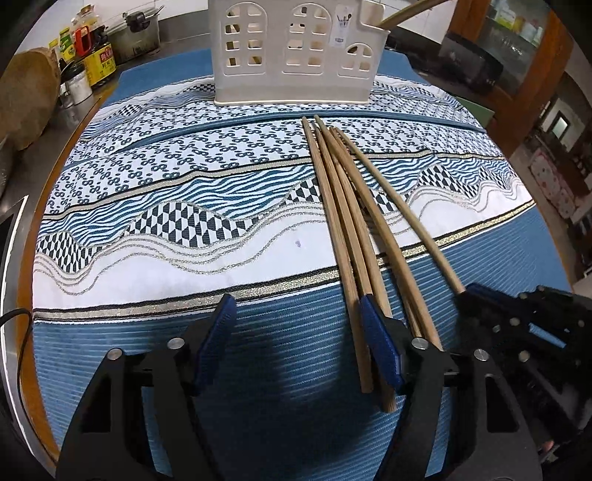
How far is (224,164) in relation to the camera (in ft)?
0.568

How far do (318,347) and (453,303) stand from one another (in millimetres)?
106

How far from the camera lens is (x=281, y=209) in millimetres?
158

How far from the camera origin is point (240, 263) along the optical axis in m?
0.135

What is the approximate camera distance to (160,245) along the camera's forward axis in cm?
13.4

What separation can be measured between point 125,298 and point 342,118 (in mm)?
260

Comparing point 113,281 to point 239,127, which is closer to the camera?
point 113,281

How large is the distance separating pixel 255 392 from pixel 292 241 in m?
0.095

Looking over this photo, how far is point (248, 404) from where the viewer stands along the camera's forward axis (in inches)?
3.82

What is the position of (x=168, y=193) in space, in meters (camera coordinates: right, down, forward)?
(-0.100, -0.035, 0.154)

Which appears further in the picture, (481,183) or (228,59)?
(481,183)

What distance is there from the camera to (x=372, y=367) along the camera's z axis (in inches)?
4.35

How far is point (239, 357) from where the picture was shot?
11.0cm

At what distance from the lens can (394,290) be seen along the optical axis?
137 mm

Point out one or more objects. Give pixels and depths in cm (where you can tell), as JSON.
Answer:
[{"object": "pot", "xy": [137, 37]}, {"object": "white utensil holder", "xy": [296, 48], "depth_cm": 16.8}, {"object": "blue patterned cloth", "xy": [185, 229], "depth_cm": 14.2}]

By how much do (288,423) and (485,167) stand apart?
367 millimetres

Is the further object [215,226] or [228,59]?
[228,59]

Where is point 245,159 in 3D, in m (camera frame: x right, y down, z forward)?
(-0.044, -0.066, 0.178)
